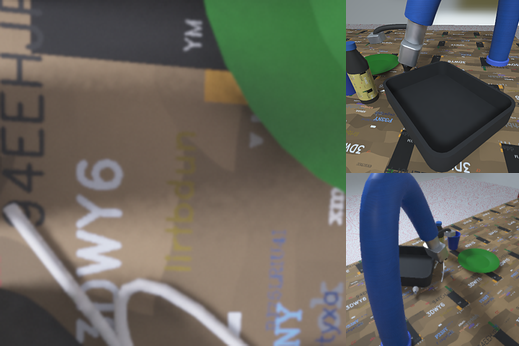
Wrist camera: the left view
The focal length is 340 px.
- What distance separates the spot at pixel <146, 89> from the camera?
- 14.7 cm.
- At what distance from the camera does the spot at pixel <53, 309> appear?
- 13.6 cm.
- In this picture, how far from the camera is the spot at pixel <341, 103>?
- 13.4 cm.
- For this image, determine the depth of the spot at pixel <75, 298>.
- 13.1 cm.
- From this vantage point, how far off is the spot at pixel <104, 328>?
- 12.9 cm.
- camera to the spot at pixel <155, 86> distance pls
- 14.7 cm.
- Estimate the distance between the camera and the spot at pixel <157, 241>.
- 13.8 cm.
